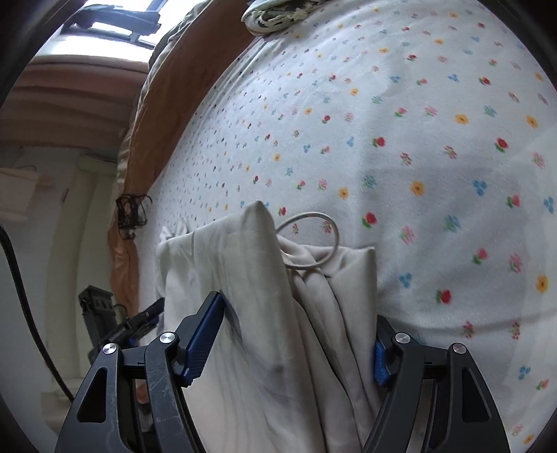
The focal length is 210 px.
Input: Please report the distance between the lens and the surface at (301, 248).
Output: 11.7 centimeters
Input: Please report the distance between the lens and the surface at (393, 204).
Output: 9.0 centimeters
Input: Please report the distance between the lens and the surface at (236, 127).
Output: 22.7 centimeters
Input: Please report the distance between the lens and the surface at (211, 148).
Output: 28.0 centimeters
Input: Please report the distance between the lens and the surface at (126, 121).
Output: 108.1 centimeters
